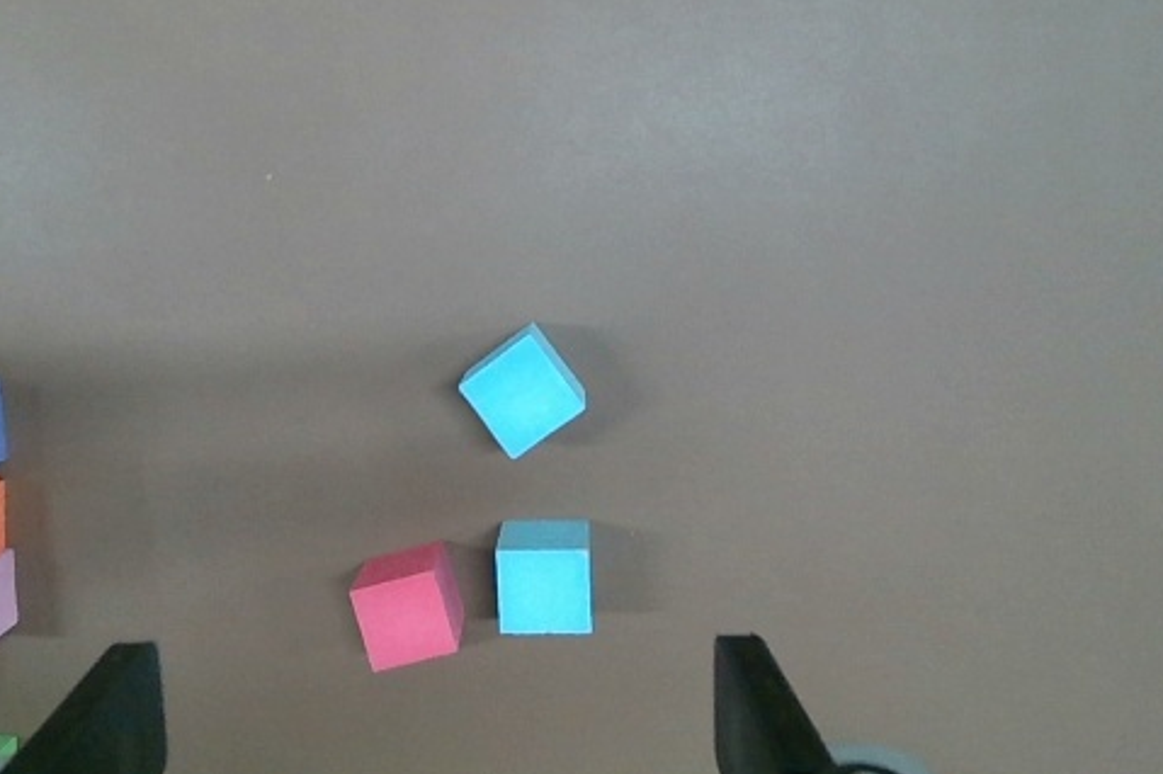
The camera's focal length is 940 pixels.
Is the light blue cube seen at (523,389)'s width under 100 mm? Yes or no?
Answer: yes
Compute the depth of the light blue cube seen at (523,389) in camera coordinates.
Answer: 603 mm
